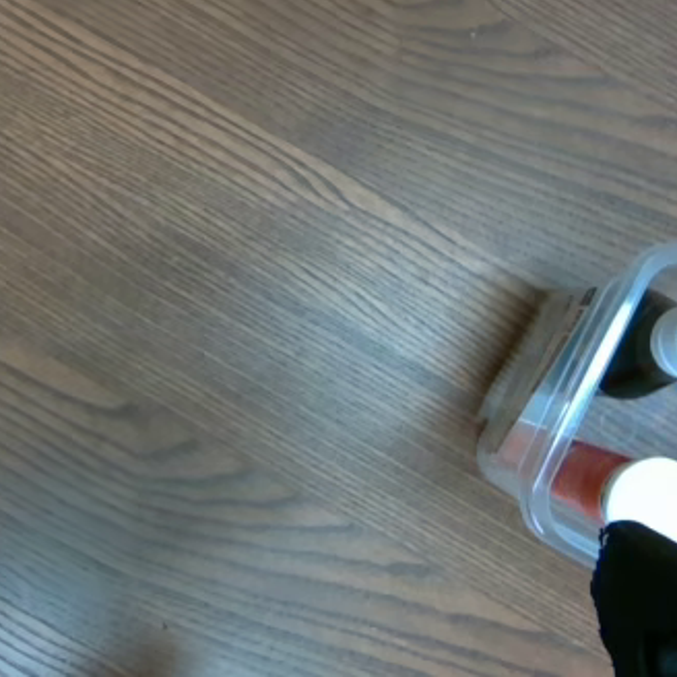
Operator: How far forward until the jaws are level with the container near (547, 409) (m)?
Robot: Roughly 0.155 m.
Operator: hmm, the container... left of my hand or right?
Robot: Right.
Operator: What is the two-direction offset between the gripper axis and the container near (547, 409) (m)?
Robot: 0.112 m right, 0.085 m down.
